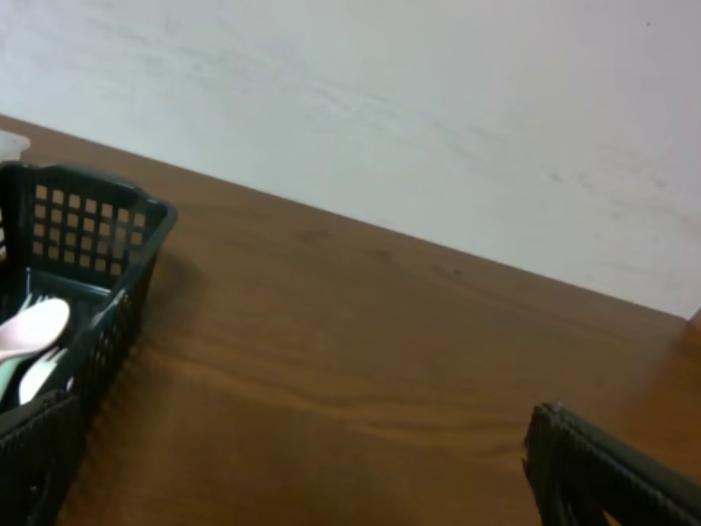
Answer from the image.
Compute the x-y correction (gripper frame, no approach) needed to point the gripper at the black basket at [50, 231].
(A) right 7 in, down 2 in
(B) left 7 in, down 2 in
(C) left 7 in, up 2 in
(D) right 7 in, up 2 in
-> B
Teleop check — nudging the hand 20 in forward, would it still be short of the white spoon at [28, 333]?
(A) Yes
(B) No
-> B
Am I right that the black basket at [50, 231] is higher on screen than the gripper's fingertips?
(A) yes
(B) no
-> A
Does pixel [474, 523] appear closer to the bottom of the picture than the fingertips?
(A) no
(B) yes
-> B
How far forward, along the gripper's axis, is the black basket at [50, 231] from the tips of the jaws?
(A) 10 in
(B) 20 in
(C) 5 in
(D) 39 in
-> A
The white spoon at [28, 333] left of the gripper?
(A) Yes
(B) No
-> A
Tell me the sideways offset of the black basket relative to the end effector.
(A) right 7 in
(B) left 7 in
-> B
